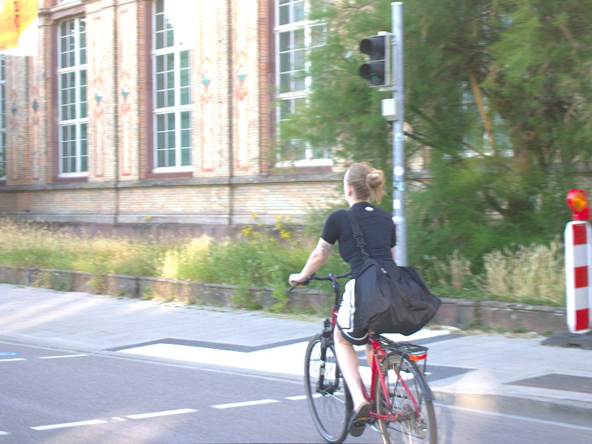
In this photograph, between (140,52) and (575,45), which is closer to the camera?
(575,45)

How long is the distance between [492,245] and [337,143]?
2.57 metres

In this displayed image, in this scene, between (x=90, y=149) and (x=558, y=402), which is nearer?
(x=558, y=402)

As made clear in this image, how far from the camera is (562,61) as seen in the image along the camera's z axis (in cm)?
1355

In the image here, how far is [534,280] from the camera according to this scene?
13.4 metres

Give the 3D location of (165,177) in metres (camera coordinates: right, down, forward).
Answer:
(-3.09, -1.05, 29.86)

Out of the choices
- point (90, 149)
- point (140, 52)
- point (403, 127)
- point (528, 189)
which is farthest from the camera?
point (90, 149)

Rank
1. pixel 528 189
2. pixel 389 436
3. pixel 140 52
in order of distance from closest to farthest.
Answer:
1. pixel 389 436
2. pixel 528 189
3. pixel 140 52

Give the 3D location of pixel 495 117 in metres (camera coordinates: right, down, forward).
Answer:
(2.50, -1.30, 15.90)

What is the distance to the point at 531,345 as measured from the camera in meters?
12.4

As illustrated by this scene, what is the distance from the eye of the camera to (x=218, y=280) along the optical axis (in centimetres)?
1740

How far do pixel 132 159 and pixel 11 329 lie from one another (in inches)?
592

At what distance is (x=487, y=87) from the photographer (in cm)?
1572

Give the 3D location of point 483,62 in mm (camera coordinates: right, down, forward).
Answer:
(2260, -1912, 15348)

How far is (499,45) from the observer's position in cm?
1550

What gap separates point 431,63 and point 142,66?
1567 cm

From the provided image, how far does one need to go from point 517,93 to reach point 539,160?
6.94ft

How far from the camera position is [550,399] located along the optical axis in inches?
371

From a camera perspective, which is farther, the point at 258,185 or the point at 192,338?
the point at 258,185

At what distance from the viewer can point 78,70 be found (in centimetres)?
3370

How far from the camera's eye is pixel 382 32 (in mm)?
14942

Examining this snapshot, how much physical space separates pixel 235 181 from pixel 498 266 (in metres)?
13.5

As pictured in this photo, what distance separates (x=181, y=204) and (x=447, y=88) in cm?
1403
